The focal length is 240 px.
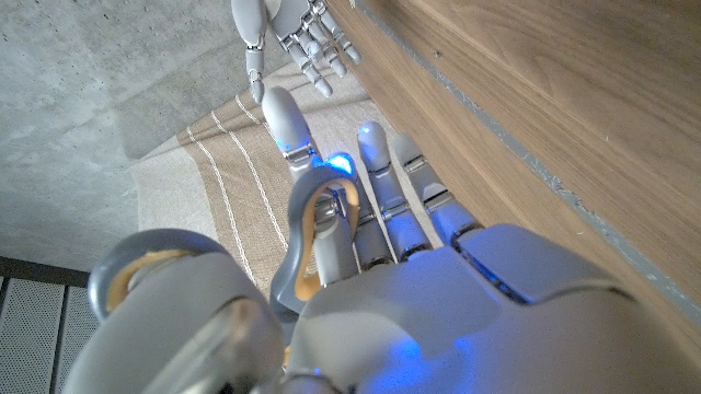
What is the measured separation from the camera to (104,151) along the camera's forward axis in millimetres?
867

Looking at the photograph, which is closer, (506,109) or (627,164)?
(627,164)

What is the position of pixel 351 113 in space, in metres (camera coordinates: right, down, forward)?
(0.018, -0.254, 0.747)

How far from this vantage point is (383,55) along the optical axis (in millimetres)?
537

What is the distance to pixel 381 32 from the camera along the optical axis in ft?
1.635

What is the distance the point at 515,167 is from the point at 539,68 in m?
0.126

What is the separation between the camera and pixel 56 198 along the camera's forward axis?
0.911 meters

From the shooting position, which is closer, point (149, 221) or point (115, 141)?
point (149, 221)

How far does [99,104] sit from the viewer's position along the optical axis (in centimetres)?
76.4

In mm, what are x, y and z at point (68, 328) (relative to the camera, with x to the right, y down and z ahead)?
(-1228, 513, 1085)

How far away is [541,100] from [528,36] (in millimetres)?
58

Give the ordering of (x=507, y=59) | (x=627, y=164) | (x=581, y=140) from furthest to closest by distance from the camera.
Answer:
1. (x=507, y=59)
2. (x=581, y=140)
3. (x=627, y=164)

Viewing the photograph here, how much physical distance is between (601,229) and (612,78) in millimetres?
143

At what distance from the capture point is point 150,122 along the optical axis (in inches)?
33.98

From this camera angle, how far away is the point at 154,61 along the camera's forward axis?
2.444 ft

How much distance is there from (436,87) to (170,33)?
2.562ft

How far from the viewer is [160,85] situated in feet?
2.619

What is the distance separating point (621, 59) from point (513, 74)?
0.312 feet

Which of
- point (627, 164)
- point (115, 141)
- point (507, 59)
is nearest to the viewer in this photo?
point (627, 164)

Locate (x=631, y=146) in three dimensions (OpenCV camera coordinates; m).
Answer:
(0.230, -0.042, 0.196)

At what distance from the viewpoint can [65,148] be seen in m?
0.807

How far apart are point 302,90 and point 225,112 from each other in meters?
0.305

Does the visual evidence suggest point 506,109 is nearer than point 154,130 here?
Yes
